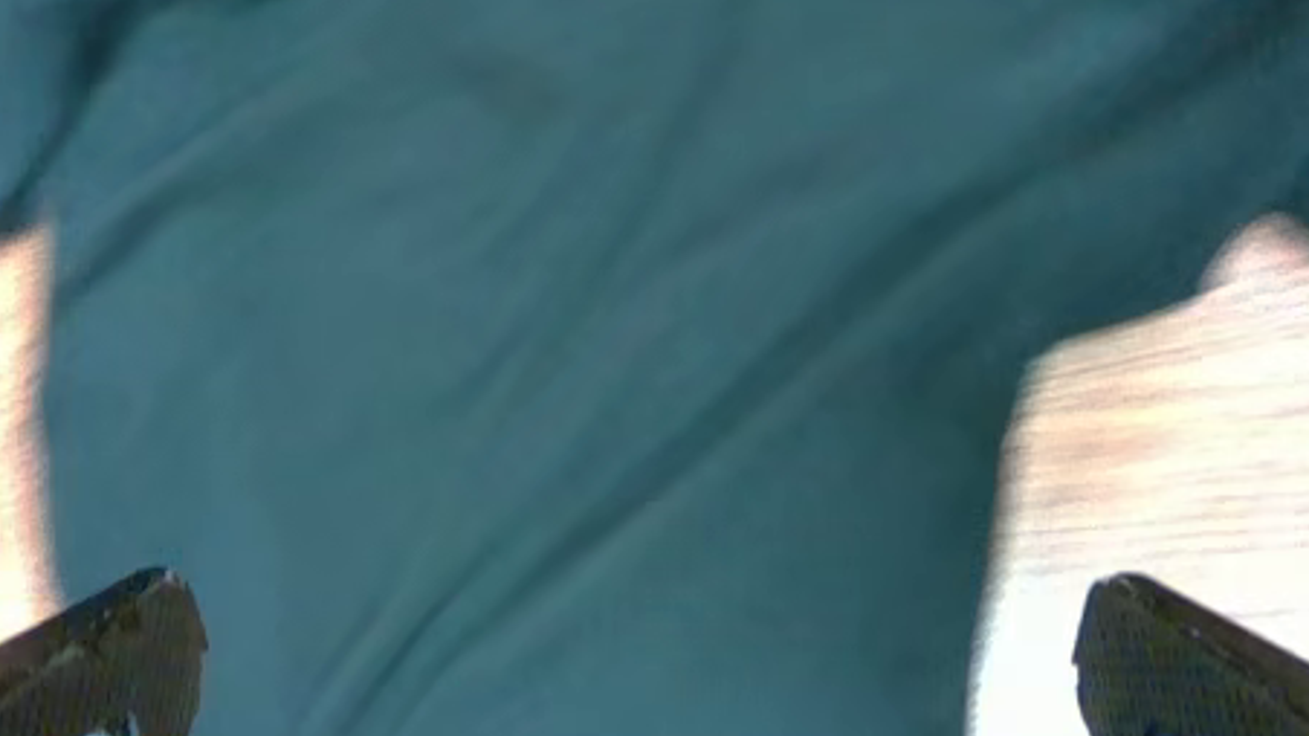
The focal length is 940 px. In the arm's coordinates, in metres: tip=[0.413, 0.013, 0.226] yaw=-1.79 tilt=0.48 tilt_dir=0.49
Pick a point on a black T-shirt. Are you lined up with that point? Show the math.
Black T-shirt: at (598, 111)
Going straight down, the gripper lands at: (865, 340)
Gap right in the image ≈ -0.096 m
Gap up in the image ≈ 0.079 m
Image right, in the arm's axes = (cos(yaw), sin(yaw)) = (cos(-1.79), sin(-1.79)) = (-0.217, -0.976)
Image up, in the arm's axes = (-sin(yaw), cos(yaw)) = (0.976, -0.217)
Move = gap right · image right + gap up · image up = -0.096 · (-0.217, -0.976) + 0.079 · (0.976, -0.217) = (0.098, 0.077) m
Target = tip + move = (0.413, 0.013) + (0.098, 0.077) = (0.511, 0.090) m
Distance to move = √(0.098² + 0.077²) = 0.125 m
Lined up (within 0.02 m)? 0.125 ≥ 0.02, so no
